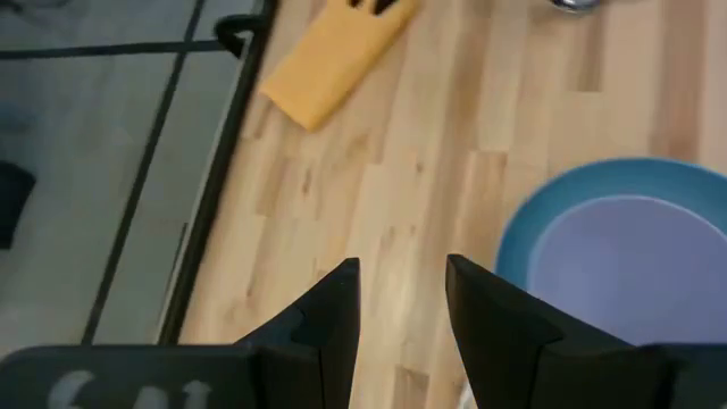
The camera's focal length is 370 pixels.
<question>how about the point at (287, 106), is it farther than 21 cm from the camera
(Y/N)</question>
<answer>Y.</answer>
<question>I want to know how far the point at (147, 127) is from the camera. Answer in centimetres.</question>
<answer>About 192.2 cm from the camera.</answer>
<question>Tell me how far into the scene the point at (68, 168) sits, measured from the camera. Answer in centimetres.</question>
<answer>About 209.1 cm from the camera.</answer>
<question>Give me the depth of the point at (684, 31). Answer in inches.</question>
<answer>Its depth is about 15.5 in.</answer>
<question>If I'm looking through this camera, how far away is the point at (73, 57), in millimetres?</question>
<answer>I'd say 2338 mm.</answer>
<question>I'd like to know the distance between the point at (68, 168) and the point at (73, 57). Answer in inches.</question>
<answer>Around 31.6 in.</answer>
